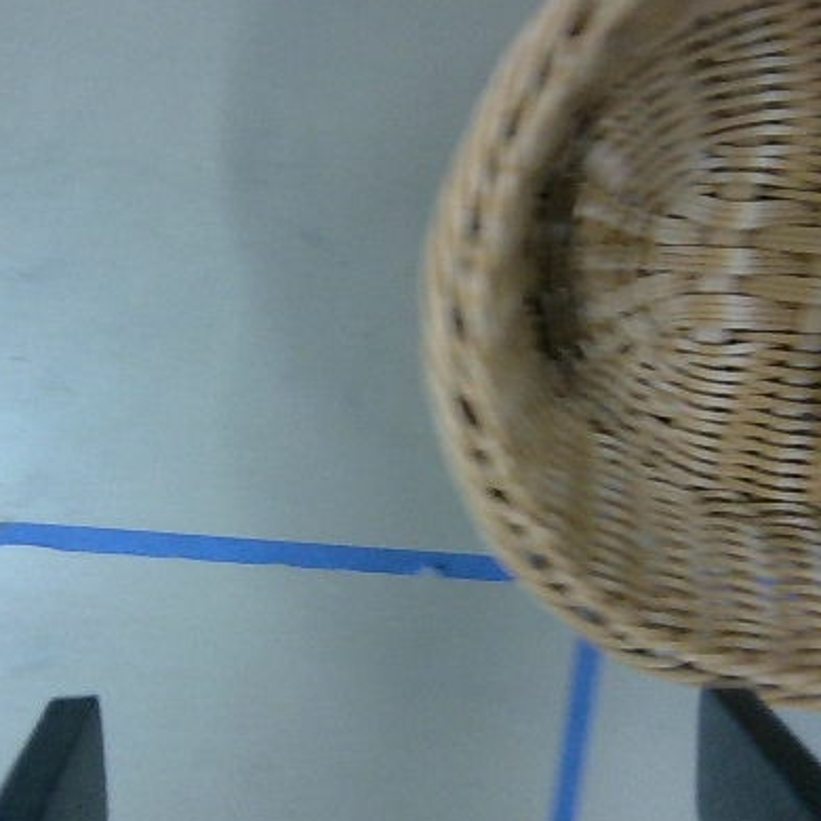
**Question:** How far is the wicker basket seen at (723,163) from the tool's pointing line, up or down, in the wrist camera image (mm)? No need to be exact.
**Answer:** up 103

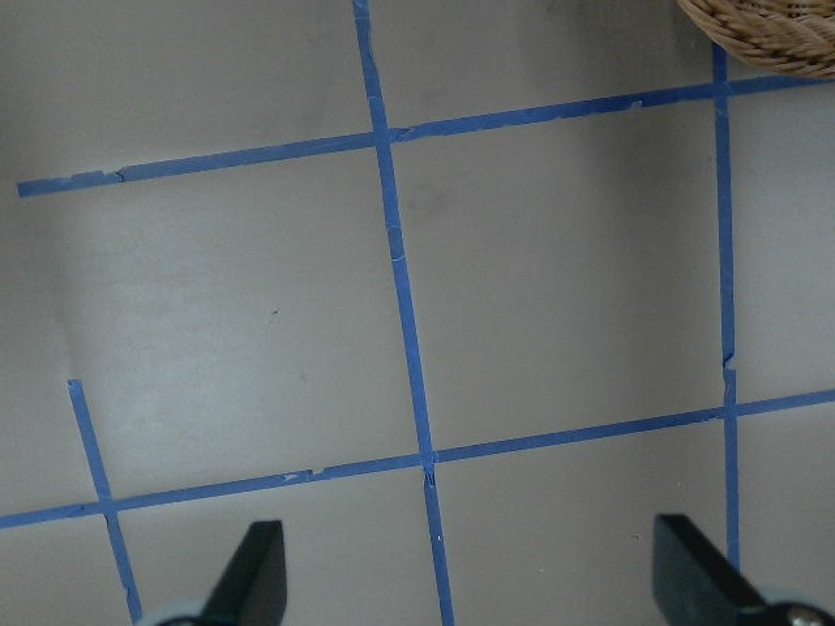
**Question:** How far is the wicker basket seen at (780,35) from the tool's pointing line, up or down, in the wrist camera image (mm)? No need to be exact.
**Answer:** up 200

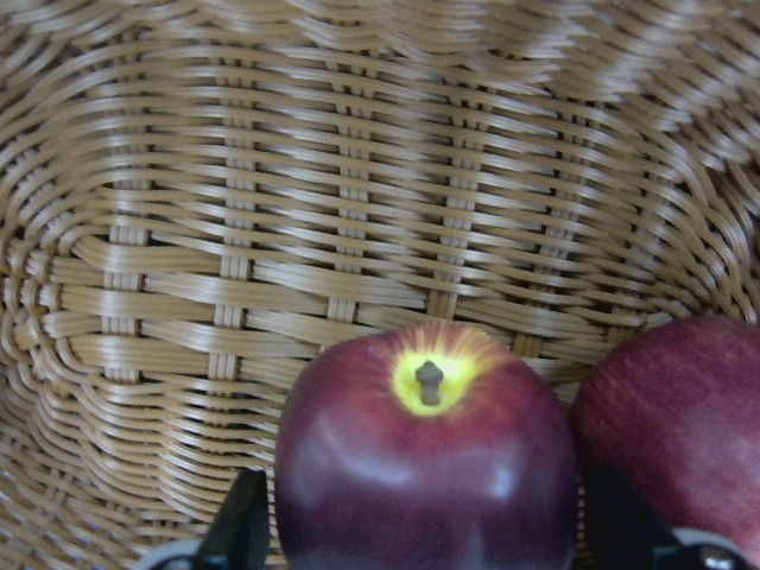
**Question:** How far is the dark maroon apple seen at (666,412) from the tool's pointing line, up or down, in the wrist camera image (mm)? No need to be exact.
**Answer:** up 30

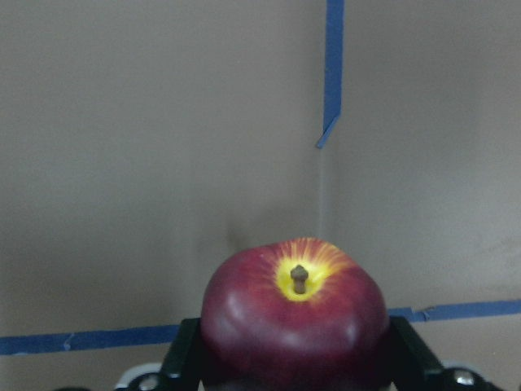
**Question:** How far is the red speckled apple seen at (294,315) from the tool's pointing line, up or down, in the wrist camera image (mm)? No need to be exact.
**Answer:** up 19

